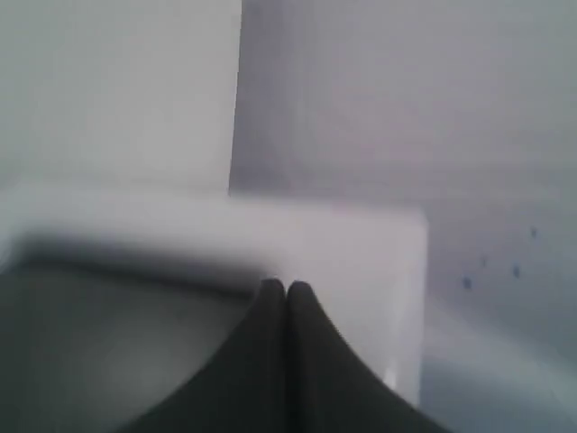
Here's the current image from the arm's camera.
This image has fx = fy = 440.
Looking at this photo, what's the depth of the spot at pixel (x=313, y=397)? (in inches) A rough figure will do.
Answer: The camera is 3 in from the spot at pixel (x=313, y=397).
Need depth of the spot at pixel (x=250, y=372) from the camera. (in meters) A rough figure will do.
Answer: The camera is 0.07 m from the spot at pixel (x=250, y=372).
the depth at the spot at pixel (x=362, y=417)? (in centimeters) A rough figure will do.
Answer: It's about 6 cm away.
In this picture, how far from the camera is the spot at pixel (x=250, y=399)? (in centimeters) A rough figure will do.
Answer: 7 cm.
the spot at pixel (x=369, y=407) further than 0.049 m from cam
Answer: Yes.
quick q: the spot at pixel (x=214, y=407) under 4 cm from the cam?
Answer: No.
